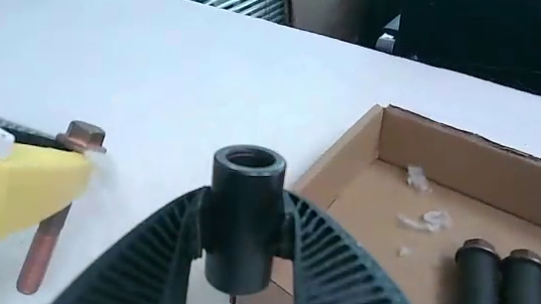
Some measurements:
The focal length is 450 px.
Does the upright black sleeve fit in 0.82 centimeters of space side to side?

No

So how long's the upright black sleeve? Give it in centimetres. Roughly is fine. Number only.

4

